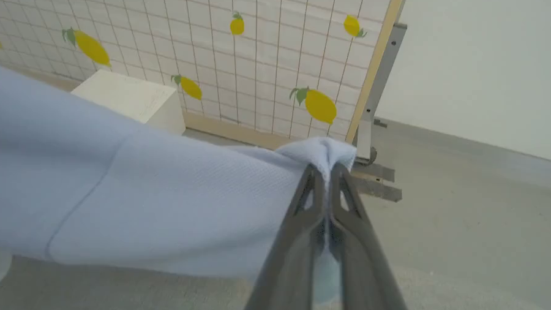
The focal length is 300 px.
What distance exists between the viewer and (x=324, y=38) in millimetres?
594

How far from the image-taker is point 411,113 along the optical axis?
0.867m

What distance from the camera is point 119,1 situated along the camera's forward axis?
2.224 ft

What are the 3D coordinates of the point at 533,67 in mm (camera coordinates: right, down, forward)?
(642, -219, 659)

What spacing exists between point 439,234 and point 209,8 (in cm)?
77.3

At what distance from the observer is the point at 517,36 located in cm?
62.4

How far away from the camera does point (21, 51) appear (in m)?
0.891

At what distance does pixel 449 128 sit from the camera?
34.05 inches

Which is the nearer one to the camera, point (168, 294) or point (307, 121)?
point (168, 294)

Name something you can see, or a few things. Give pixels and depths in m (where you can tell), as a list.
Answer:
- garment [106, 186]
- white box [132, 98]: 0.789 m

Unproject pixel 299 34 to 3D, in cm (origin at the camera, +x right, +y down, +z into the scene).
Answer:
(5.1, -24.6, 60.7)

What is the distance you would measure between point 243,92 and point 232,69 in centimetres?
6.6

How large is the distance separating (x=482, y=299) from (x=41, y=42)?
3.591 feet

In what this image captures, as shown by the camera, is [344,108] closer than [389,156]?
Yes

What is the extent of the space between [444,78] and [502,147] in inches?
12.86

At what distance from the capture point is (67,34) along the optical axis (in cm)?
79.5

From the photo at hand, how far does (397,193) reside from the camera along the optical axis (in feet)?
2.699

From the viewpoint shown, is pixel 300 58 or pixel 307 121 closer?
pixel 300 58
